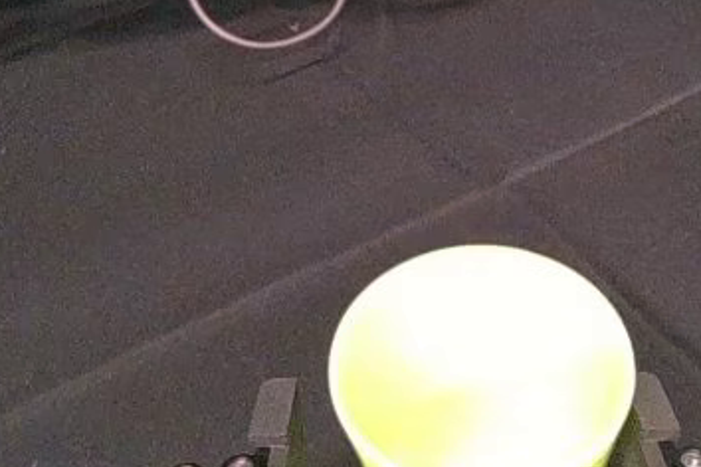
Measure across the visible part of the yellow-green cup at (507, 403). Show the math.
Actual size ≈ 6.1 cm
Edges: (333, 403), (630, 403)
Size in the image = 630 - 333 = 297 px
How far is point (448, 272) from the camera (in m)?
0.19
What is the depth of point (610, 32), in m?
0.42
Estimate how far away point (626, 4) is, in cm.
44.8
